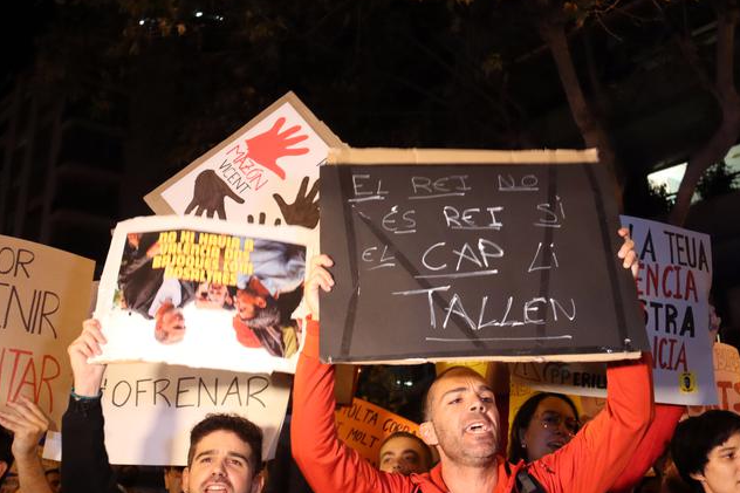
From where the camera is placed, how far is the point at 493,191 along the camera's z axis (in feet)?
10.7

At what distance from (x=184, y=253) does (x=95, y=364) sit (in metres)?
0.54

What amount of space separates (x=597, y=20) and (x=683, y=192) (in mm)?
2041

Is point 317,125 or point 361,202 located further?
point 317,125

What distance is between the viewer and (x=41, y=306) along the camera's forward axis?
4.28 meters

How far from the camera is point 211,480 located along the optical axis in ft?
11.4

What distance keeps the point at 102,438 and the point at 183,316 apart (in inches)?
21.4

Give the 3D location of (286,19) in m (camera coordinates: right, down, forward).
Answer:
(-0.91, -2.48, 9.69)

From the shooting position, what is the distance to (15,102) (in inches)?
1928

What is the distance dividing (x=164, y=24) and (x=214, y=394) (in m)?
5.01

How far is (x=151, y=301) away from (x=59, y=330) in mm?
998

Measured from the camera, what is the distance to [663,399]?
437 cm

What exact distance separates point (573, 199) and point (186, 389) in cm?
212

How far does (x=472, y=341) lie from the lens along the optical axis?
2947 mm

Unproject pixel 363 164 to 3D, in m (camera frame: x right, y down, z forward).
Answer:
(-0.02, -0.30, 3.29)

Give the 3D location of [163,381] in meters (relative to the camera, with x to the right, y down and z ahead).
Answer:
(-0.98, 0.64, 4.29)

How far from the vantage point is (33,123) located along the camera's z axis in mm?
46988

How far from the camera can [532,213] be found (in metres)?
3.20

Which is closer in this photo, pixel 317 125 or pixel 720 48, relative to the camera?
pixel 317 125

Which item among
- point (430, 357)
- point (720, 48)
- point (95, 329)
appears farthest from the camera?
point (720, 48)

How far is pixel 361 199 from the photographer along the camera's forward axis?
3.21m

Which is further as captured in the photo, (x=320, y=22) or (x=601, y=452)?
(x=320, y=22)

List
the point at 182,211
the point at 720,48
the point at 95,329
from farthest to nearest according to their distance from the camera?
the point at 720,48 > the point at 182,211 > the point at 95,329
